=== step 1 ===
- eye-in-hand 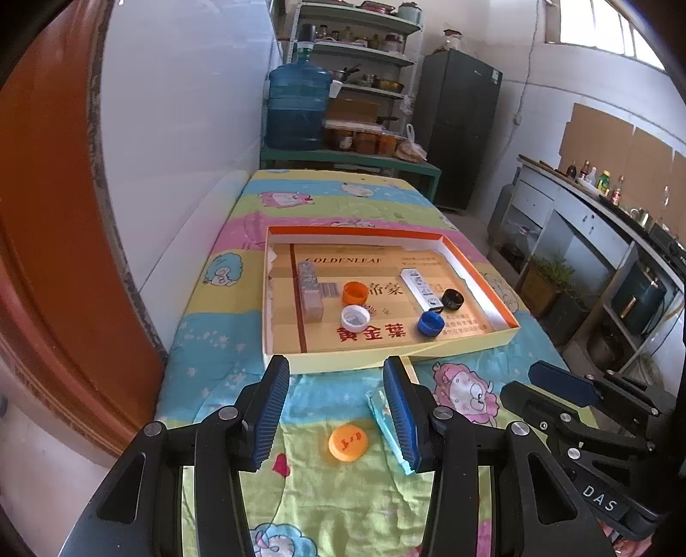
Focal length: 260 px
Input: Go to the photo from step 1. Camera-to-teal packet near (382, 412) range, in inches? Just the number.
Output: 8.0
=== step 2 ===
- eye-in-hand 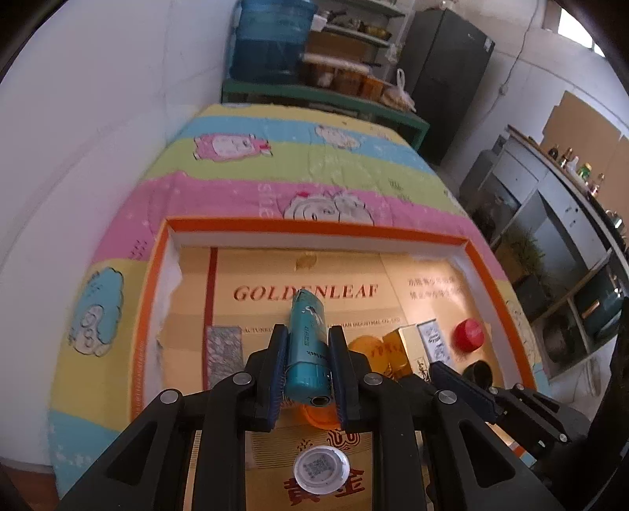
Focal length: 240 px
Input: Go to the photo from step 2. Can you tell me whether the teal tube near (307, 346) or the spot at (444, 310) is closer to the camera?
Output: teal tube near (307, 346)
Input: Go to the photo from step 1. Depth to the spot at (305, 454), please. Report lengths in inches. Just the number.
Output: 6.9
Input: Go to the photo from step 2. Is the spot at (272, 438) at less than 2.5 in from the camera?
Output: No
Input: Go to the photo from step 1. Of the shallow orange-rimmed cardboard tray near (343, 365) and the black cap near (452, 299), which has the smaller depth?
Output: shallow orange-rimmed cardboard tray
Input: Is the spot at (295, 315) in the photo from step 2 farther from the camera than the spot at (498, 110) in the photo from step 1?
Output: No
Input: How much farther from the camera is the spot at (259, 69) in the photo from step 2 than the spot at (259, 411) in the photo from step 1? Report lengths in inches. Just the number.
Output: 21.0
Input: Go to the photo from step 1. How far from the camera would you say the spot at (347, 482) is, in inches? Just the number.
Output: 6.4
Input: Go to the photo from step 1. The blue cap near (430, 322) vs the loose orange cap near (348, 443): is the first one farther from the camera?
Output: Yes
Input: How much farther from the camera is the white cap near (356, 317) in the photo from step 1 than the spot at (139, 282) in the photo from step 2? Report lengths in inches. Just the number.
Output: 5.5
